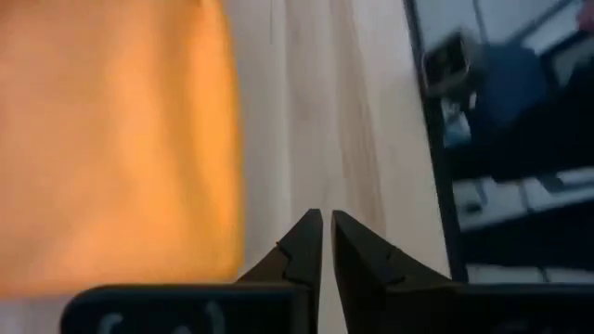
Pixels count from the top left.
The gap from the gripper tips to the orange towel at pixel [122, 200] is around 11.2 cm.
